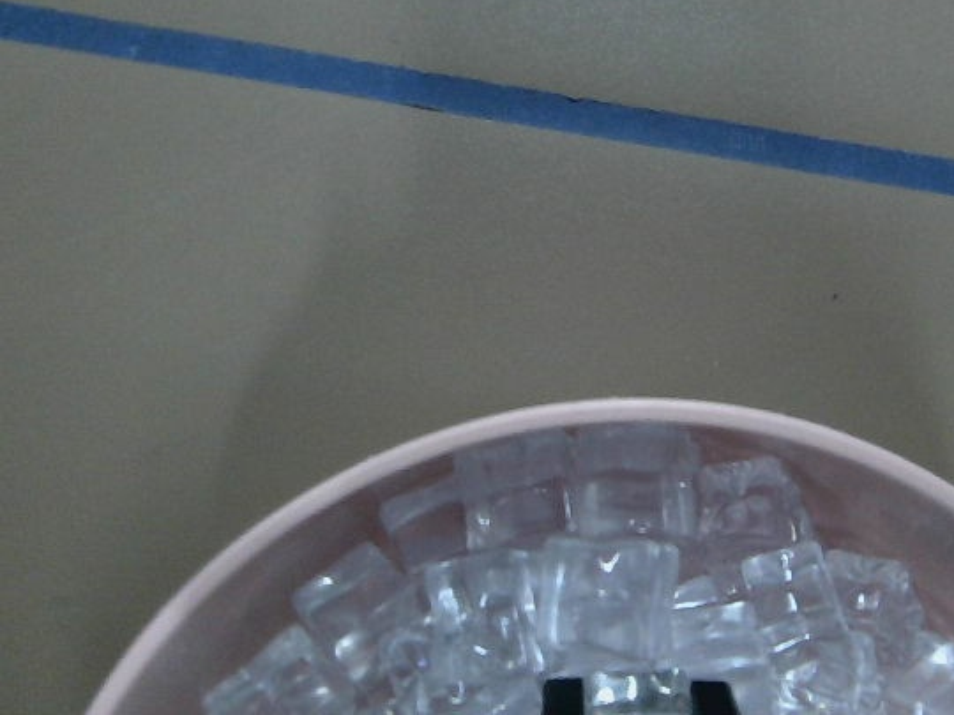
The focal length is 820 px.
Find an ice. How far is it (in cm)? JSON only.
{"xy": [513, 477], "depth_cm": 17.0}
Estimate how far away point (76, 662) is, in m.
0.227
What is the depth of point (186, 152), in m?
0.222
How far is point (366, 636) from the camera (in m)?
0.182
